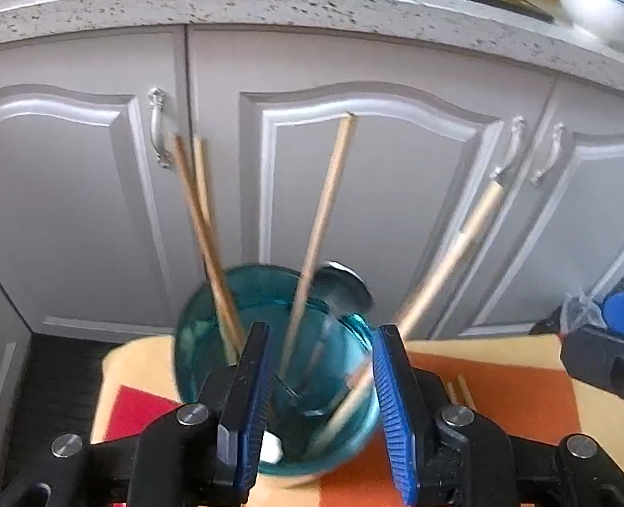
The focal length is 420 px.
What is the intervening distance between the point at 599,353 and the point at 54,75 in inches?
20.96

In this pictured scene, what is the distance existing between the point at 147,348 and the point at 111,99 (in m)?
0.284

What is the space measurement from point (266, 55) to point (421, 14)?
6.52 inches

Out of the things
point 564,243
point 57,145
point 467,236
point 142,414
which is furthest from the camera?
point 564,243

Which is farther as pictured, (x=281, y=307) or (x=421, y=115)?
(x=421, y=115)

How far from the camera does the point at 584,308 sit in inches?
28.12

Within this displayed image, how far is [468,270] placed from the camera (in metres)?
0.697

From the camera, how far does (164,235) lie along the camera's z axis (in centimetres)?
59.2

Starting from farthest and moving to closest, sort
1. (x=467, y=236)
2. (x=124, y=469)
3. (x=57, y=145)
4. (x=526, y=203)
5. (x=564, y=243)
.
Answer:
(x=564, y=243) → (x=526, y=203) → (x=57, y=145) → (x=467, y=236) → (x=124, y=469)

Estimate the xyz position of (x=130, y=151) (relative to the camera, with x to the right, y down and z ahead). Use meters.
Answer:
(-0.228, -0.125, 0.478)

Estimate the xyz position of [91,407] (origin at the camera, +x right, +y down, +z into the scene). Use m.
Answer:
(-0.460, 0.324, 0.746)

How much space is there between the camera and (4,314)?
2.243ft

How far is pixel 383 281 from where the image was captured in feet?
2.303

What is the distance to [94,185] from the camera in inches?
20.14

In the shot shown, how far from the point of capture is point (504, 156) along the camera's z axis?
51.2 cm

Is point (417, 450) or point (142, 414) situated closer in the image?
point (417, 450)

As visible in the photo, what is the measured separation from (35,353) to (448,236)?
90.5 cm

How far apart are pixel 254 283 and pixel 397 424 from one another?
180mm

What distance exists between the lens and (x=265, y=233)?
0.602m

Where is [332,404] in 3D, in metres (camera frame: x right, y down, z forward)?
(0.012, 0.097, 0.256)

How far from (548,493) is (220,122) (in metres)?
0.472

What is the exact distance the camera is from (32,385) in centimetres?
74.5

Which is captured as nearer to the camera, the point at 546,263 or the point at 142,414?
the point at 142,414
